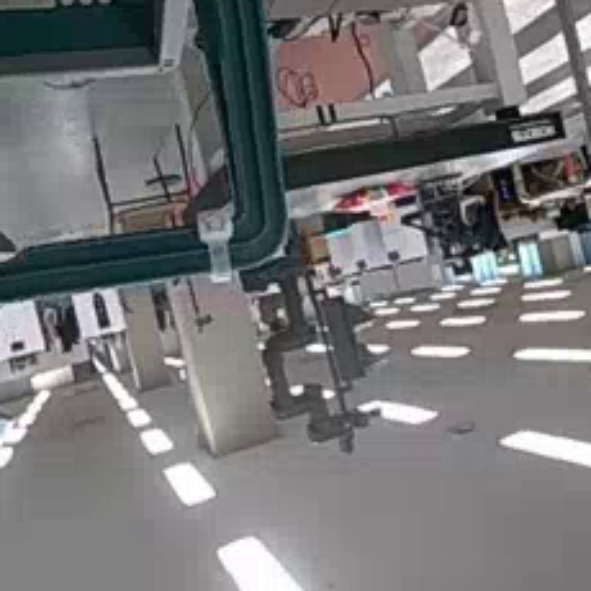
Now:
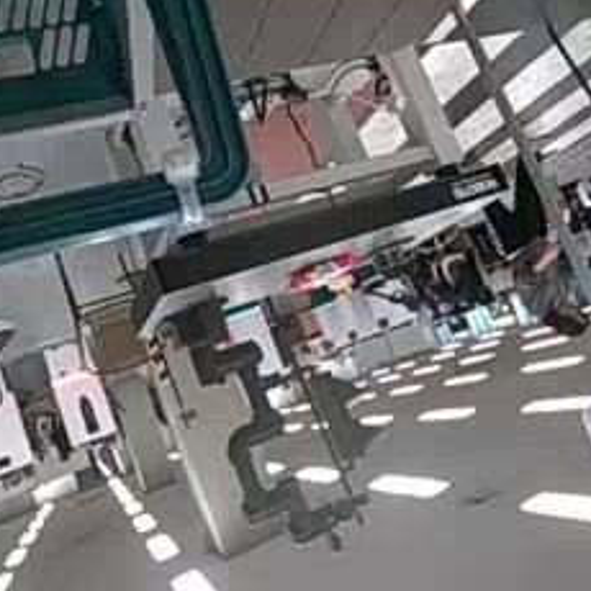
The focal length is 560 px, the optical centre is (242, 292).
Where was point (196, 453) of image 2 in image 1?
[199, 359]
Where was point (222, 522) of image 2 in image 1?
[217, 425]
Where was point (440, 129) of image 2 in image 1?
[510, 70]
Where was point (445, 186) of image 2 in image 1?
[505, 127]
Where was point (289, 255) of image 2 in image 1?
[349, 177]
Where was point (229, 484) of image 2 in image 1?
[229, 390]
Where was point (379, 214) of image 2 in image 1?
[436, 148]
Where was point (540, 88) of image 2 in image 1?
out of view
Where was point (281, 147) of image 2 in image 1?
[340, 67]
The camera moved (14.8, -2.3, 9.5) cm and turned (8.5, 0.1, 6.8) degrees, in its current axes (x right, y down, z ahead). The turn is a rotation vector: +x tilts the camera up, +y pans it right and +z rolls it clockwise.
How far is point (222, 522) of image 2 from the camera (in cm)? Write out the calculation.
Same point in image 1: (217, 425)
Lens distortion: small
With the camera's turn undone = (217, 425) rotated by (-8.5, -0.1, -6.8) degrees = (237, 519)
Shift in x = 237 - 222 = 15 px
Pixels from centre = 237 - 242 = -5 px
Depth = (focal length · move right - pixels from centre · move ahead) / shift = (560 · 14.8 - (-5) · 9.5) / 15 = (8288 - (-47.5)) / 15 = 8335.5 / 15 = 555.7 cm
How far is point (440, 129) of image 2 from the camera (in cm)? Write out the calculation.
Same point in image 1: (510, 70)
Lens distortion: small
With the camera's turn undone = (510, 70) rotated by (-8.5, -0.1, -6.8) degrees = (474, 133)
Shift in x = 474 - 440 = 34 px
Pixels from centre = 474 - 242 = 232 px
Depth = (focal length · move right - pixels from centre · move ahead) / shift = (560 · 14.8 - 232 · 9.5) / 34 = (8288 - 2204) / 34 = 6084 / 34 = 178.9 cm
